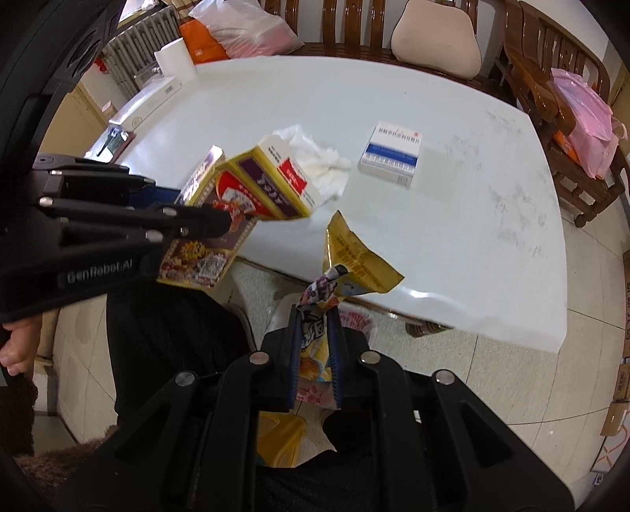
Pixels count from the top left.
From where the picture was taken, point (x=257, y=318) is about 73 centimeters away.
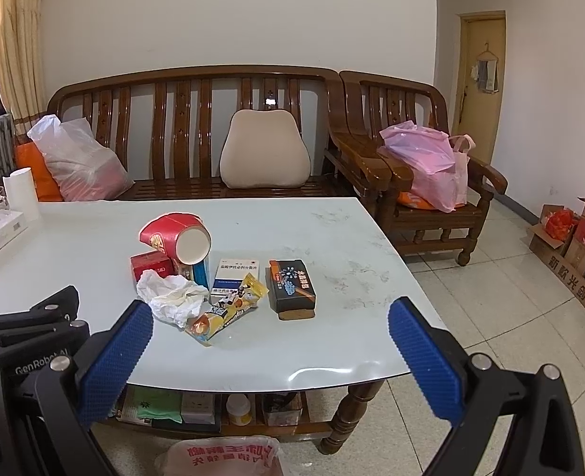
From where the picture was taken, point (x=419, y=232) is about 124 centimeters away.
